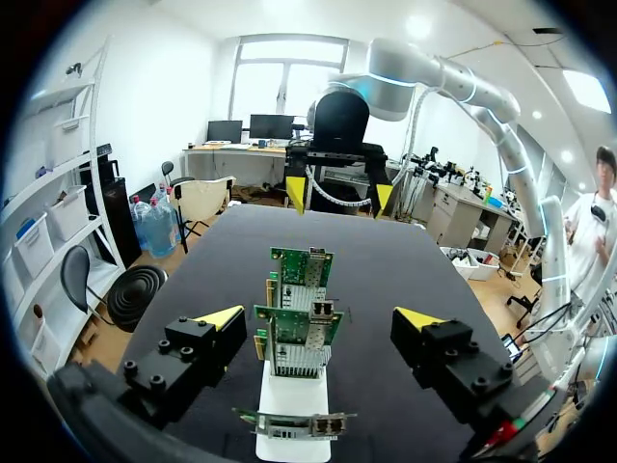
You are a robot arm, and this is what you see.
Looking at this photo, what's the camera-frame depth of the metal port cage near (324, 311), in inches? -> About 5.0 in
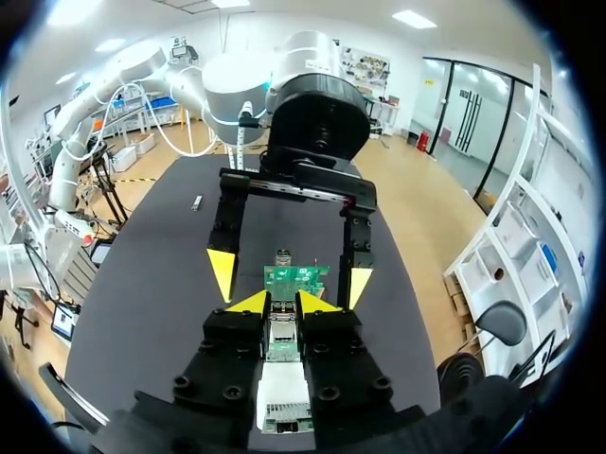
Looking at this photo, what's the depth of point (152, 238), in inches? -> About 14.8 in
